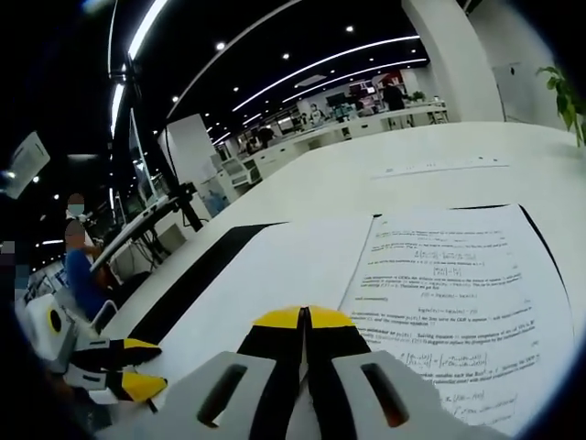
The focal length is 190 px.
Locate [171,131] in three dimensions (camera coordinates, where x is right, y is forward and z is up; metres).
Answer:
(-3.013, 3.394, 2.169)

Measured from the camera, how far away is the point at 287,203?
1.332 ft

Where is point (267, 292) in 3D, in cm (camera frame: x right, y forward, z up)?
(-3.3, 18.3, -6.8)

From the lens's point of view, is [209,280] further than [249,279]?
Yes

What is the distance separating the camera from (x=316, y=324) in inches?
3.28

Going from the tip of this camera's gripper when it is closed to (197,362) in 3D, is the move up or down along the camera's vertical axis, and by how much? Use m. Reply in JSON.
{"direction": "down", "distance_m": 0.065}

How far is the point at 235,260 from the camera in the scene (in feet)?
0.889

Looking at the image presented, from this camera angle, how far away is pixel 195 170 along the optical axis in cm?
393.0

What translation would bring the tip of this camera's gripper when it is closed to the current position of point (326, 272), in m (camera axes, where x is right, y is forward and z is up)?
(0.020, 0.047, 0.018)

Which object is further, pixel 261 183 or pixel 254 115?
pixel 254 115

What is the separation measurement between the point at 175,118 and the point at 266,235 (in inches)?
202.21

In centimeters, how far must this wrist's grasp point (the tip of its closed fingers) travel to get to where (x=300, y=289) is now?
4.3

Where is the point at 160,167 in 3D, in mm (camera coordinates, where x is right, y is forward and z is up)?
(-360, 387, 147)

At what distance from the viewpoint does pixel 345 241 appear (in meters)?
0.201

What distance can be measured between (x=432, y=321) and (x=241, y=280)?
20.4 centimetres

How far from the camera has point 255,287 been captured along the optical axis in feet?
0.652

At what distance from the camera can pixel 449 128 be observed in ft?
1.668

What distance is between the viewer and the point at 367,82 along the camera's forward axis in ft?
12.089

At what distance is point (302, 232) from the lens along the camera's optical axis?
262 millimetres

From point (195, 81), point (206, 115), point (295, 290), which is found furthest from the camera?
point (206, 115)

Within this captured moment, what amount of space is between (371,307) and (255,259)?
16.9 centimetres

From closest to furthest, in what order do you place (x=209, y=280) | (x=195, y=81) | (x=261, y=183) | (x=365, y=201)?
(x=209, y=280) < (x=365, y=201) < (x=261, y=183) < (x=195, y=81)

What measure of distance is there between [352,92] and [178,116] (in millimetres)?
4362

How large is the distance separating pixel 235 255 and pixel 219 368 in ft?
0.835

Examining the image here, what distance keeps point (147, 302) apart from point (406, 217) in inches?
17.61

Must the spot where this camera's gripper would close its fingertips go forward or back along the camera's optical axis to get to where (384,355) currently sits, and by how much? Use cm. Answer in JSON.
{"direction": "back", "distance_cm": 6.8}
